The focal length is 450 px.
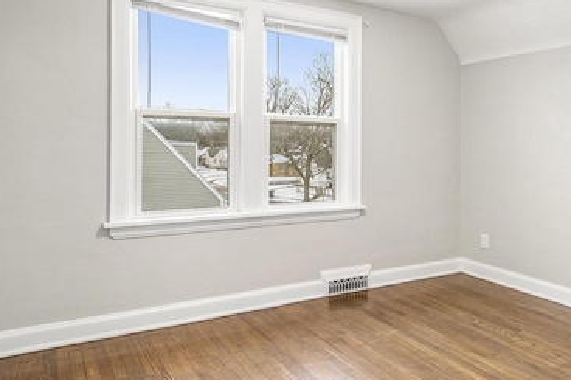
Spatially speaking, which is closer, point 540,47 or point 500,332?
point 500,332

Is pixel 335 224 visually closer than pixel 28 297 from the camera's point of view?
No

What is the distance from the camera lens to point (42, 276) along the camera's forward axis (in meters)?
2.83

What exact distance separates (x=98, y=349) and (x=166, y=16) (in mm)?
2204

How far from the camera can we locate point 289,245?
3.62 m

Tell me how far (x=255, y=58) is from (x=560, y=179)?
2.67 metres

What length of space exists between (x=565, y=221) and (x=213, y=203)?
9.27 ft

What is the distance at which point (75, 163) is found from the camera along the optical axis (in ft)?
9.41

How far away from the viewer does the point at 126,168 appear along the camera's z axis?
3006 millimetres

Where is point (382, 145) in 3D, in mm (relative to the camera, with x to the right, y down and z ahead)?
(877, -410, 3991)

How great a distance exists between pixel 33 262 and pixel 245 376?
56.2 inches

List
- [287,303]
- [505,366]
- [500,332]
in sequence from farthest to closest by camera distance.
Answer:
[287,303], [500,332], [505,366]

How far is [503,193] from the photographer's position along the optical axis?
4.07m

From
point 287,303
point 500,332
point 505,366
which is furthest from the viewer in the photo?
point 287,303

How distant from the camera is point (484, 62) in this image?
13.6 ft

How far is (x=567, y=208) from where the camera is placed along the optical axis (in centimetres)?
357

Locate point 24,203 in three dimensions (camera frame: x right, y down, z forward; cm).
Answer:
(-152, 7, 276)

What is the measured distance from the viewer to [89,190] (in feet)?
9.58

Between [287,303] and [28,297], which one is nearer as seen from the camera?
[28,297]

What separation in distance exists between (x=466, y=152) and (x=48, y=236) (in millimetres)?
3645

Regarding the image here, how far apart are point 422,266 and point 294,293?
4.54ft

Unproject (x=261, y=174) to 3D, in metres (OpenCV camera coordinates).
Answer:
(-0.18, -0.13, 3.49)

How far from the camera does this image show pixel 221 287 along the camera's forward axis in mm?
3370
